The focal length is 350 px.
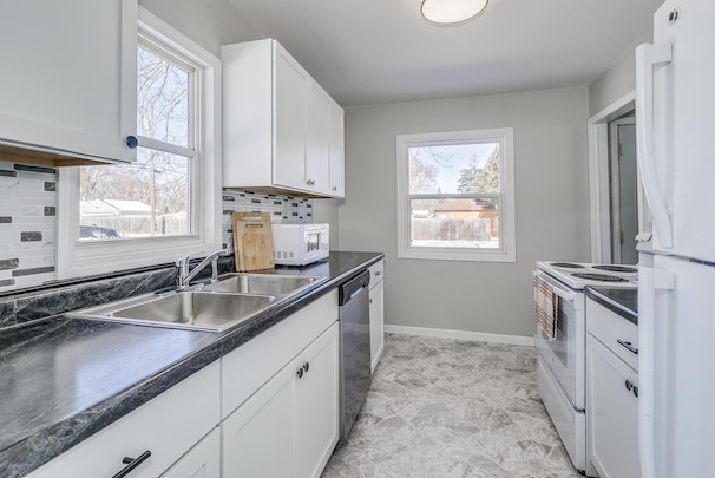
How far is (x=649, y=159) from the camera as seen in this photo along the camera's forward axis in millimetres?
796

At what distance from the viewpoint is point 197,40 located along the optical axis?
68.2 inches

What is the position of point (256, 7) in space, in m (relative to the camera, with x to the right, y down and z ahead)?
(-0.58, -1.33, 2.01)

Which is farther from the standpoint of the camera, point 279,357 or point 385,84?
point 385,84

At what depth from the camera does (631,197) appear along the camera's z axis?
295cm

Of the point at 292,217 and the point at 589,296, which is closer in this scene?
the point at 589,296

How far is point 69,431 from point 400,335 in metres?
3.34

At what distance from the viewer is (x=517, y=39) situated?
7.91 feet

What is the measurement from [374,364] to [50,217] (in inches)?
85.3

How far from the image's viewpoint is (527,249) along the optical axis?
3.38 m

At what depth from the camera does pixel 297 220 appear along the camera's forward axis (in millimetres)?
3009

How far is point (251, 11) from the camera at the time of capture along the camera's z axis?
2048 mm

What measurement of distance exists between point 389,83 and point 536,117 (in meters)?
1.42

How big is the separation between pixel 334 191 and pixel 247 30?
123 centimetres

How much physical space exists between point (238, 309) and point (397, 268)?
8.22 ft

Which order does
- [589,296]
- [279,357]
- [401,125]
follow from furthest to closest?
[401,125] → [589,296] → [279,357]

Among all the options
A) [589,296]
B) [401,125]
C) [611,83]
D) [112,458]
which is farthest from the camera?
[401,125]

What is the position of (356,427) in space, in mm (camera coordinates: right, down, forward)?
(-5, 1103, 2074)

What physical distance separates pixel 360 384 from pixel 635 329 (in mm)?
1378

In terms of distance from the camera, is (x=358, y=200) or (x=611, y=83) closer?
(x=611, y=83)

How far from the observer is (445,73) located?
296 cm

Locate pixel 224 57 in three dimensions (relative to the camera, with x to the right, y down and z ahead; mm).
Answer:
(-717, -980, 1883)

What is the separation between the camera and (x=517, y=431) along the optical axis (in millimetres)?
2052
